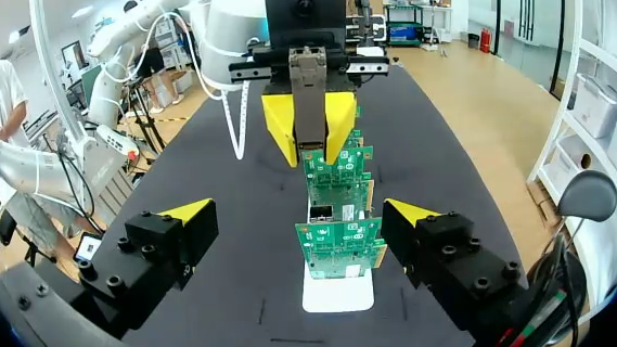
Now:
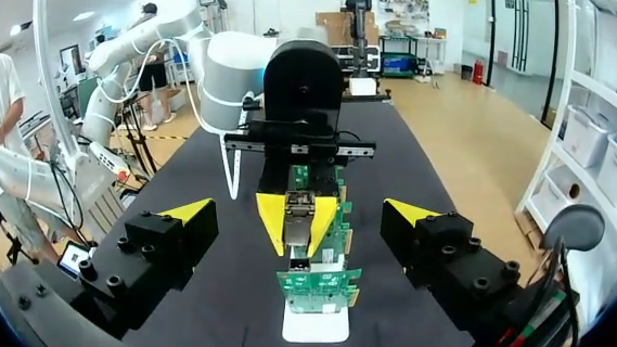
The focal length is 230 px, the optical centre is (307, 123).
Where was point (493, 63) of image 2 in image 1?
[500, 32]
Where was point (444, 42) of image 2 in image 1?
[449, 11]
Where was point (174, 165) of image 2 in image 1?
[180, 140]
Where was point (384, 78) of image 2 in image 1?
[391, 47]
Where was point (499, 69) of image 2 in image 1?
[506, 39]
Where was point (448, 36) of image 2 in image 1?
[453, 4]
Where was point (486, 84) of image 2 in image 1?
[493, 52]
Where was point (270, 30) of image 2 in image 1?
hidden
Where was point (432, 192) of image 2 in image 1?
[450, 152]
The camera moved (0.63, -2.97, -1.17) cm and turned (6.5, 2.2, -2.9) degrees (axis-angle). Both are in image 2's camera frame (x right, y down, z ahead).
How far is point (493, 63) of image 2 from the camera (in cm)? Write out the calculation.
In image 1: (500, 32)
Lens distortion: too large to triangulate
Depth ≈ 314.6 cm
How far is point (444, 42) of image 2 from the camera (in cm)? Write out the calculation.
In image 1: (449, 11)
Lens distortion: too large to triangulate
Depth ≈ 385.2 cm
